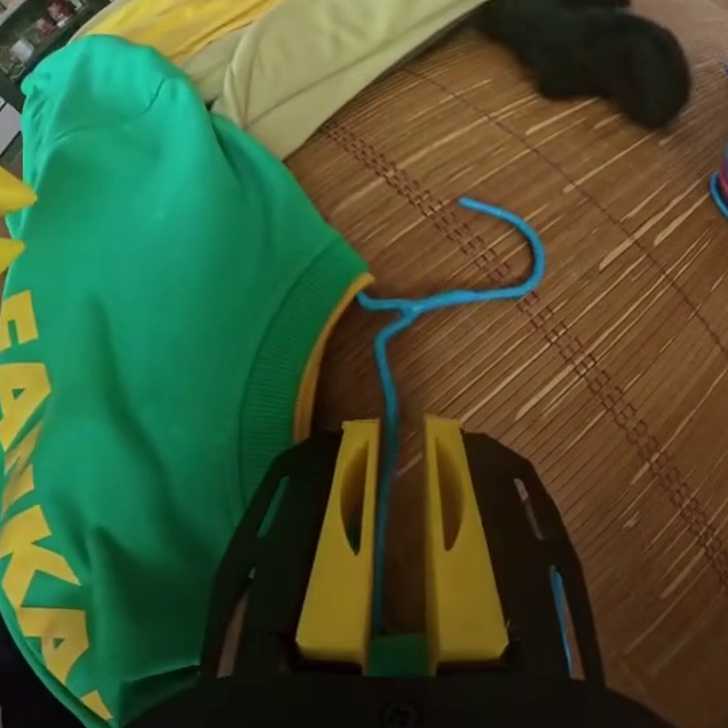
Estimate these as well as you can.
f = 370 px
lens-to-point (469, 108) distance = 0.26 m
estimated depth of point (576, 243) = 0.21 m
point (571, 249) distance from viewpoint = 0.21 m
measured depth of point (567, 490) = 0.18 m
